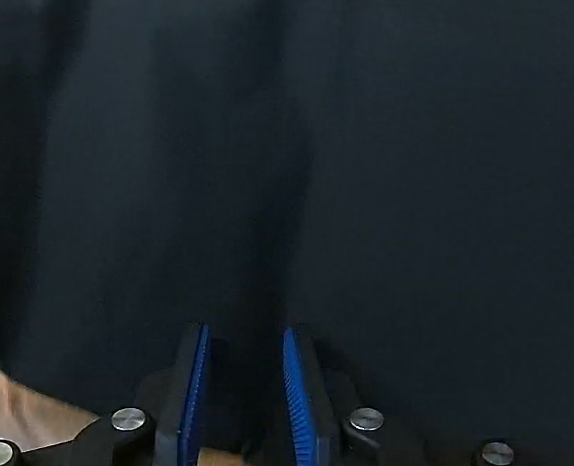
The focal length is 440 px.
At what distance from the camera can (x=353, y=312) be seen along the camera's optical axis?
135 millimetres

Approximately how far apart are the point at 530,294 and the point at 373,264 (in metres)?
0.054

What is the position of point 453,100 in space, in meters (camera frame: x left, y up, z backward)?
(-0.059, 0.046, -0.143)

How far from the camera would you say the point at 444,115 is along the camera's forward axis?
0.143 metres

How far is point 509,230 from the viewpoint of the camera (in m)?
0.136

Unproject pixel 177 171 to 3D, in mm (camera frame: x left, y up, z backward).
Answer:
(37, 21, -148)

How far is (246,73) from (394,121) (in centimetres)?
5.6

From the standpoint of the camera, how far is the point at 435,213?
0.463 feet

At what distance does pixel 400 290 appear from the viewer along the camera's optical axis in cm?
13.6

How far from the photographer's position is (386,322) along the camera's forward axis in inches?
5.27

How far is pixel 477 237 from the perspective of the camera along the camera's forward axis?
138mm

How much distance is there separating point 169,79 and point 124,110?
0.021 meters

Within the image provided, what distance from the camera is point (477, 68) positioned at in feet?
0.462

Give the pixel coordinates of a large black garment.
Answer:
(323,99)

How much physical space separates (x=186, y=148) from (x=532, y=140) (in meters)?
0.121
